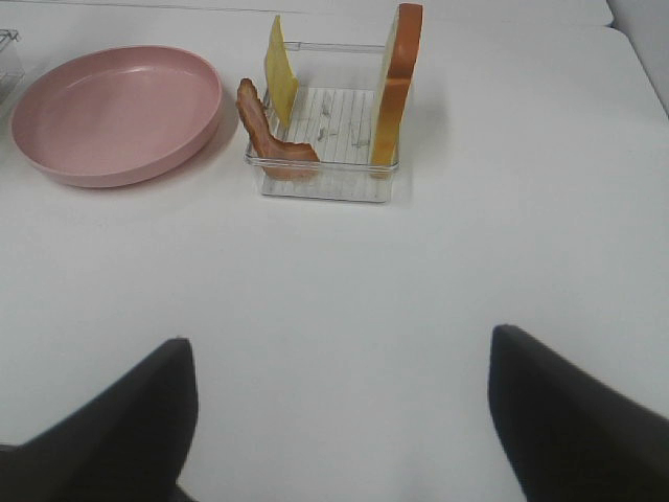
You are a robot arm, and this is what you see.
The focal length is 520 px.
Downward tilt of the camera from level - 53 deg
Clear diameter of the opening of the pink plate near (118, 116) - 0.196 m
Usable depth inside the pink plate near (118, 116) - 0.024 m
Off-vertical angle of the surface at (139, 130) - 89 deg
